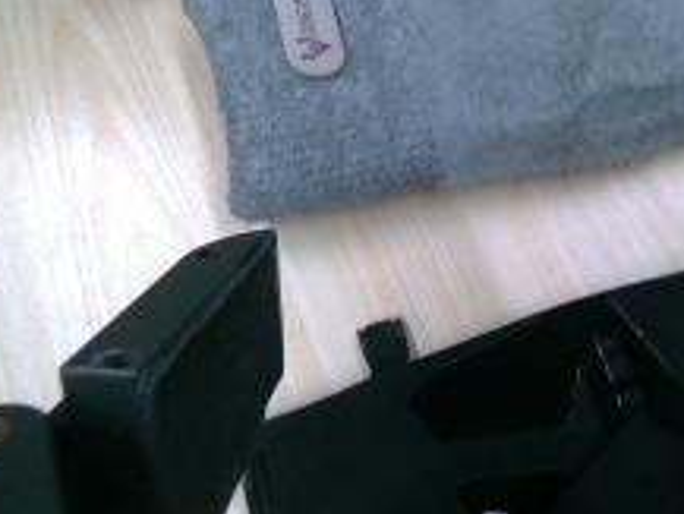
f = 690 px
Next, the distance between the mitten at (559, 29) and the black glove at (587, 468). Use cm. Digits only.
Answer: 12.1
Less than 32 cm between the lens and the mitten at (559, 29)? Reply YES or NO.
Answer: YES
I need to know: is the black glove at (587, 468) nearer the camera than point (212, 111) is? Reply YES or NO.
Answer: YES
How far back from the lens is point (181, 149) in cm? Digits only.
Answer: 22.9
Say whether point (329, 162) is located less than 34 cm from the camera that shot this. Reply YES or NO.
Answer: YES
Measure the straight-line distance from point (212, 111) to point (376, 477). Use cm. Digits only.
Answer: 12.5
